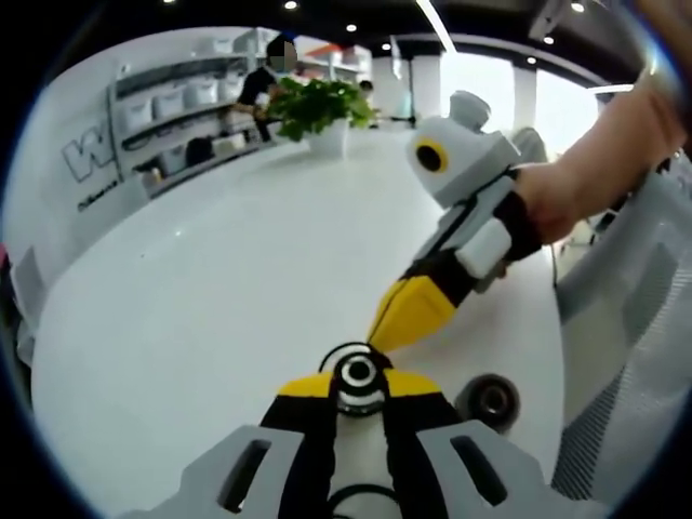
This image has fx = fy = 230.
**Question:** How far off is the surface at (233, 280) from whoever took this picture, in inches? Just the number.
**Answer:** 8.9

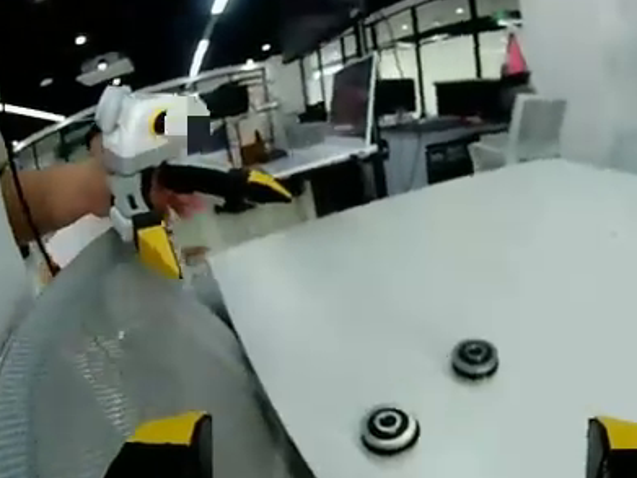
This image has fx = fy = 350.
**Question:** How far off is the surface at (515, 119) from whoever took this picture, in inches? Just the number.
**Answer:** 58.7

